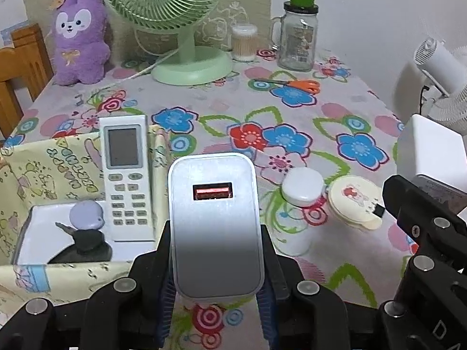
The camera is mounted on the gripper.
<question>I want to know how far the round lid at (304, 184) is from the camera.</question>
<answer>12.6 in</answer>
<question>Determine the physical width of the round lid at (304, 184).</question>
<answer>1.8 in</answer>
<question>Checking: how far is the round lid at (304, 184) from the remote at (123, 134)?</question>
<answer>7.9 in</answer>
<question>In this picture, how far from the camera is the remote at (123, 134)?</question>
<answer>10.2 in</answer>
